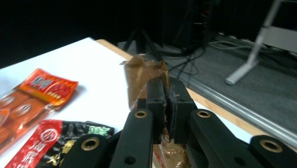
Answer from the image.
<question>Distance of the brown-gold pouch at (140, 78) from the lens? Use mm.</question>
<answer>Approximately 118 millimeters</answer>
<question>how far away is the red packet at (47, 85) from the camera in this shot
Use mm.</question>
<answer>Approximately 415 millimeters</answer>
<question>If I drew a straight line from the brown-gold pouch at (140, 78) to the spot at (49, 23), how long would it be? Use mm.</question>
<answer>Approximately 1234 millimeters</answer>
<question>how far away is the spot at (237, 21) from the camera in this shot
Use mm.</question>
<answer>Approximately 1747 millimeters</answer>
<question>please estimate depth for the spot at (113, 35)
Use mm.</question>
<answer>Approximately 1513 millimeters</answer>
